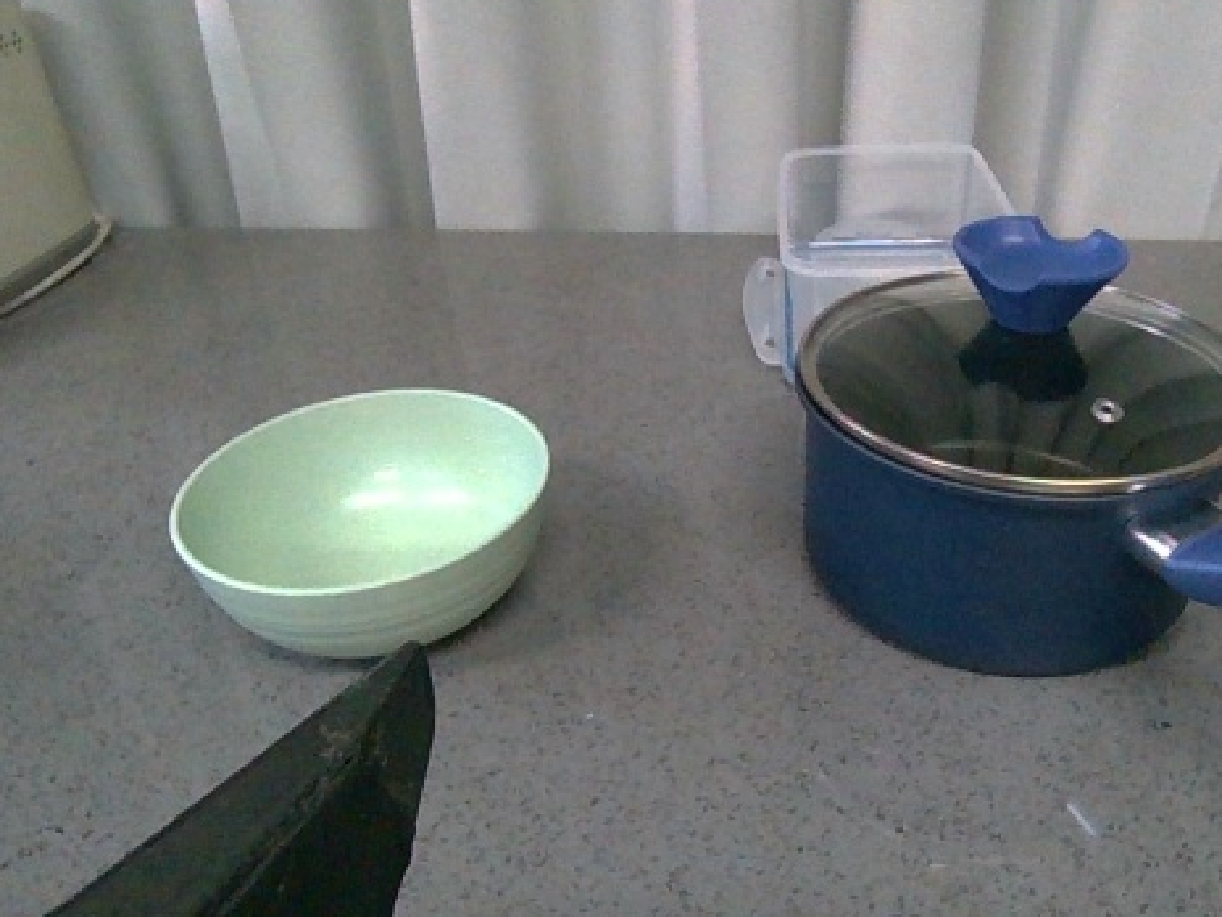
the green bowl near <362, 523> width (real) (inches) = 5.0
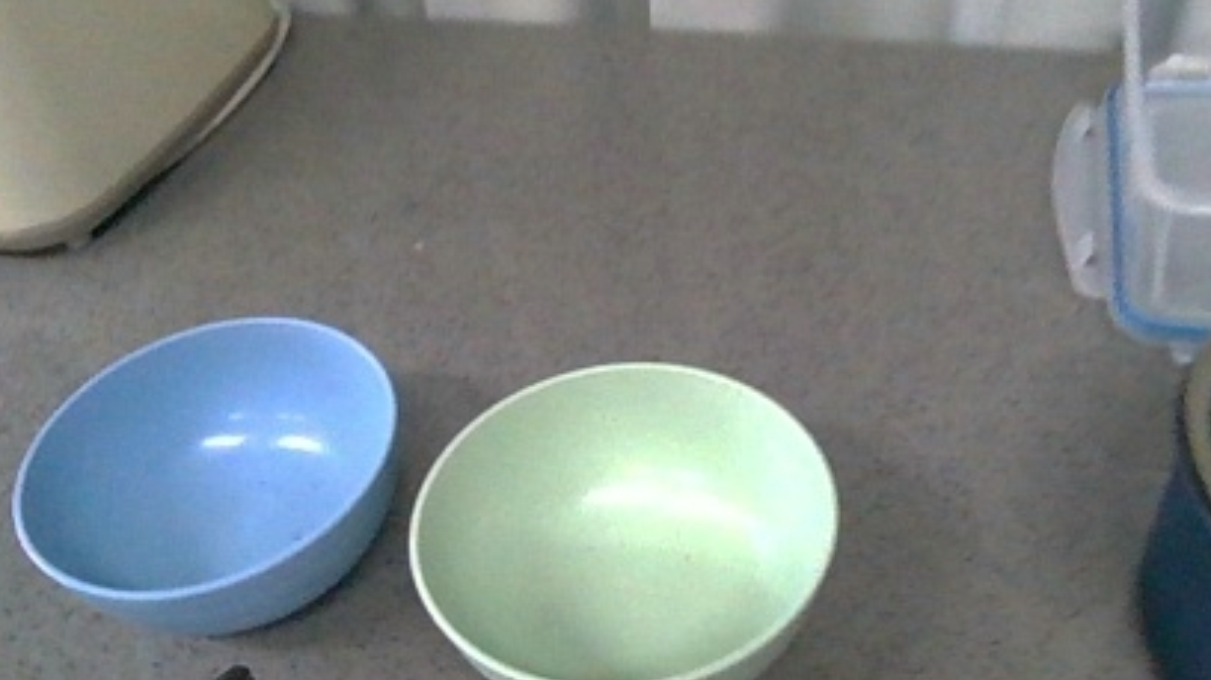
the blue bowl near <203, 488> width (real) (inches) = 5.1
